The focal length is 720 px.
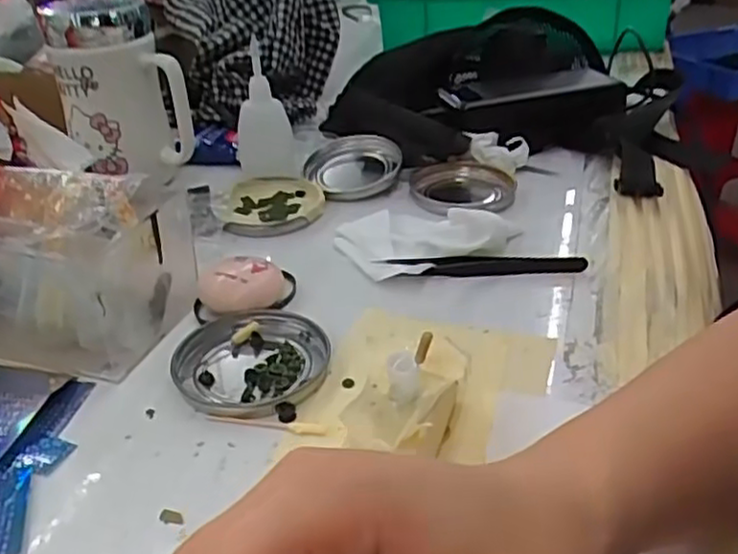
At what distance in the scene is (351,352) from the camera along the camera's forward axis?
1.249 ft

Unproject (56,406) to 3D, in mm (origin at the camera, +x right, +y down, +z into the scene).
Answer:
(-152, 63, 347)

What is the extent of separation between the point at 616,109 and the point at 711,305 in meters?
0.27

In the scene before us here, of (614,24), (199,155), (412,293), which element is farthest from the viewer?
(614,24)

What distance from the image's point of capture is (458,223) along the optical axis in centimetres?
45.3

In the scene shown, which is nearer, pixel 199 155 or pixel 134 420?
pixel 134 420

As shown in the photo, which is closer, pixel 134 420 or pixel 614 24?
pixel 134 420

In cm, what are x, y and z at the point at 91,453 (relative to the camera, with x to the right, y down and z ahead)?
(-12.6, 8.0, 32.5)

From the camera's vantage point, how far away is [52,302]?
0.35 meters

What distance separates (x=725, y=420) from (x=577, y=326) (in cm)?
14.9

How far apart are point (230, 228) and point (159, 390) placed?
0.576 ft

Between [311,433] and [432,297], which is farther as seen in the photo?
[432,297]

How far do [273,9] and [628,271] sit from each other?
42.5 cm

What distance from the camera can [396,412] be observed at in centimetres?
29.5

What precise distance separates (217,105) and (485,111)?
239 millimetres

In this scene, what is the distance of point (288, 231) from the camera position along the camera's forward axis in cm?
49.9

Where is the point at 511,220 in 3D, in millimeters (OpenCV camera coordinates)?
(99, -39, 499)

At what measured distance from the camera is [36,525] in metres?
0.29

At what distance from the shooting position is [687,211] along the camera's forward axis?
1.676 feet

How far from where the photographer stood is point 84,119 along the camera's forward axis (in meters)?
0.53

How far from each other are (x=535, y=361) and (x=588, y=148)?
298mm

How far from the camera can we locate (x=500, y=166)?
0.58 m

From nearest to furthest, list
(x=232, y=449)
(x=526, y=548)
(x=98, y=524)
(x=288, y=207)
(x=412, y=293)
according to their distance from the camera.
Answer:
1. (x=526, y=548)
2. (x=98, y=524)
3. (x=232, y=449)
4. (x=412, y=293)
5. (x=288, y=207)
